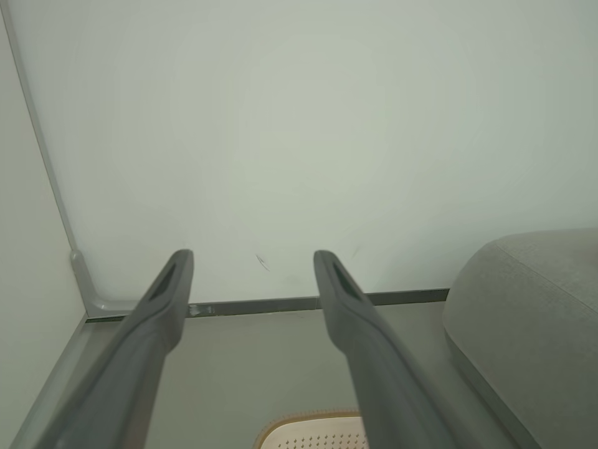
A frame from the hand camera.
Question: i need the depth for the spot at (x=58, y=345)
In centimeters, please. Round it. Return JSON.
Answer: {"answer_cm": 59}

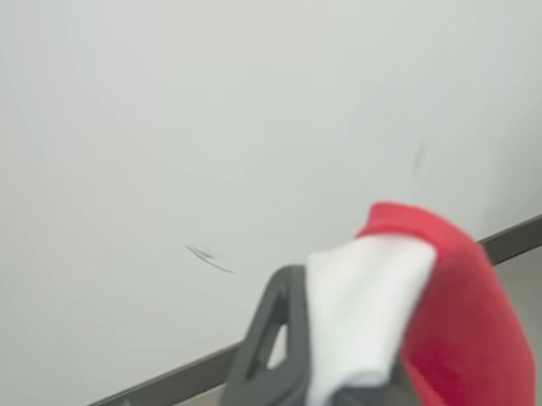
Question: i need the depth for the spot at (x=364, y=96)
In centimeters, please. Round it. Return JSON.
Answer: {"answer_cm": 68}

